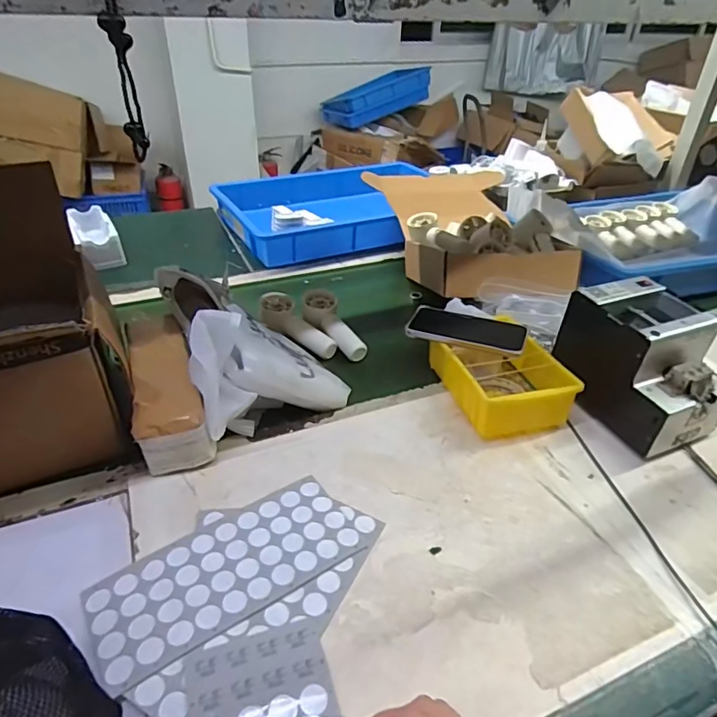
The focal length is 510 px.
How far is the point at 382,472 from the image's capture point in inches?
23.40

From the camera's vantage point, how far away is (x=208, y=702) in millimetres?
397

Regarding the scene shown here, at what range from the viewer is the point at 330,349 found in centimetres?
78.0

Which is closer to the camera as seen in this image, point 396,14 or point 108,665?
point 108,665

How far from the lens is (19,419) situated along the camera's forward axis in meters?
0.540

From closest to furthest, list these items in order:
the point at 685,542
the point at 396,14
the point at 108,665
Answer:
the point at 108,665
the point at 396,14
the point at 685,542

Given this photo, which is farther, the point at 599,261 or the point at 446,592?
the point at 599,261

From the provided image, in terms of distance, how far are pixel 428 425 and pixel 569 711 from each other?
328 millimetres

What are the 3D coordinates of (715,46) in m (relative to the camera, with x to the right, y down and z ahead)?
(0.795, -0.695, 1.142)

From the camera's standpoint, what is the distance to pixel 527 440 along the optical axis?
0.655m

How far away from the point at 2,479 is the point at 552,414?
0.642 m

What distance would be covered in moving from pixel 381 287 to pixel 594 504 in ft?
1.974

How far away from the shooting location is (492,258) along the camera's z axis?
84.5 cm

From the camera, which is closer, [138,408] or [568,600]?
[568,600]

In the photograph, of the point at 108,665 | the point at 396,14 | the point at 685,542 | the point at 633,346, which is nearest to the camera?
the point at 108,665

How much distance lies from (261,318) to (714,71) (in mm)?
1177

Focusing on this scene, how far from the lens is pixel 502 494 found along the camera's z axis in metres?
0.579

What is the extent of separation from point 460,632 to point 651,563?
0.217m

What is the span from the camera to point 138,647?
42.4 cm

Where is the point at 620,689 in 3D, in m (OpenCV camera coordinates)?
(0.215, 0.272, 0.421)

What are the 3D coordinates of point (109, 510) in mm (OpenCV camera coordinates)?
(-264, 161, 544)

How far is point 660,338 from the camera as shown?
590 mm

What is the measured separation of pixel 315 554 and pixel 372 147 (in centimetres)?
249.2
